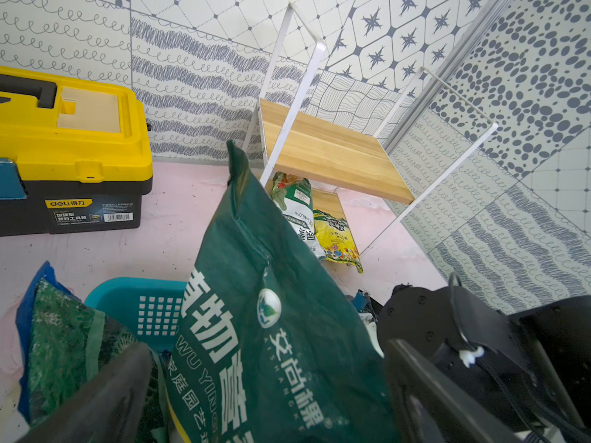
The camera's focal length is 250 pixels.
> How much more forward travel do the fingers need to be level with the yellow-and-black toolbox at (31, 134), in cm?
Something like 23.2 cm.
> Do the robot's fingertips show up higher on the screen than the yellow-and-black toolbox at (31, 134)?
No.
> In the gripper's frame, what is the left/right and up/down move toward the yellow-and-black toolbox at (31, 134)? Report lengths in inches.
You'd move 10.6 in left and 1.5 in up.
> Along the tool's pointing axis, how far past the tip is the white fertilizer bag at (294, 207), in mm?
Approximately 402 mm.
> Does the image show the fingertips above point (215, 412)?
Yes.
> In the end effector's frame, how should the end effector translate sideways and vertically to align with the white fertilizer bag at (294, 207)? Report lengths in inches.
Shift 2.2 in right and 5.1 in down.
